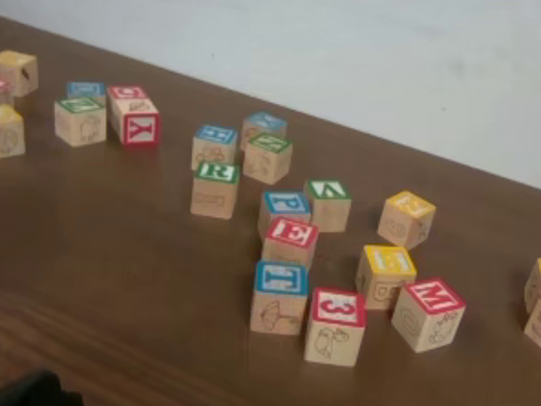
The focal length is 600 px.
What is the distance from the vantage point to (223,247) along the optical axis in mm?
426

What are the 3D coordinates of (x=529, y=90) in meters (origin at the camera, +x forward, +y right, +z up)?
(0.547, 0.253, 0.110)

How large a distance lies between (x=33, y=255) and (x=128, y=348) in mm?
102

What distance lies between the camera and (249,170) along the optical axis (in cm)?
51.8

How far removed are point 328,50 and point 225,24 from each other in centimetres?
11.9

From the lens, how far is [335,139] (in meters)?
0.612

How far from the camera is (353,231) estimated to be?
468 millimetres

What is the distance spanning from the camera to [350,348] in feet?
1.096

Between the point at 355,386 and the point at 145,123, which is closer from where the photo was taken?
the point at 355,386

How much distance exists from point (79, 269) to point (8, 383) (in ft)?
0.301

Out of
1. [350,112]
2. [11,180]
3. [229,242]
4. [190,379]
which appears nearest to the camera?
[190,379]

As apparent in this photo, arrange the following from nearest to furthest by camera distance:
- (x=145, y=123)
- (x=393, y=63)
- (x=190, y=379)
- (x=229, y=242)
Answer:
1. (x=190, y=379)
2. (x=229, y=242)
3. (x=145, y=123)
4. (x=393, y=63)

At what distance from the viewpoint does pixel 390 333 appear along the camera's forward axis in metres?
0.371

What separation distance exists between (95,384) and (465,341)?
219mm

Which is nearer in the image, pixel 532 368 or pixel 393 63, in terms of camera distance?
pixel 532 368

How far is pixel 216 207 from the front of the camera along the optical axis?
0.456m

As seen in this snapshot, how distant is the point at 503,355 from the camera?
0.364m

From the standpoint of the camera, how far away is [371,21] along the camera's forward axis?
58.6cm

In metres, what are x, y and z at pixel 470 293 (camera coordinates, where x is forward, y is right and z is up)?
(0.417, 0.146, -0.066)

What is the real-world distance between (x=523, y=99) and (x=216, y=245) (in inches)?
13.31

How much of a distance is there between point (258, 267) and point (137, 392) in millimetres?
94

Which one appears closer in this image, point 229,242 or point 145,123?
point 229,242

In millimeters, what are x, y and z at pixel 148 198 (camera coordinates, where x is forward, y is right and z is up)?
(470, -90, 4)
